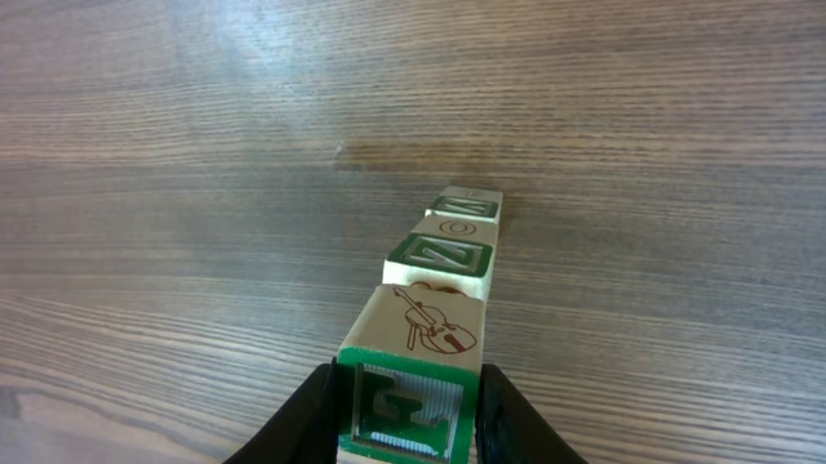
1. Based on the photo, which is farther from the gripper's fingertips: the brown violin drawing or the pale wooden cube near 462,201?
the pale wooden cube
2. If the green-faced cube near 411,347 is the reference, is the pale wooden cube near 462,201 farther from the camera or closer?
farther
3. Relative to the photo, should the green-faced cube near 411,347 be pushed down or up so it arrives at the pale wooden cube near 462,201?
up
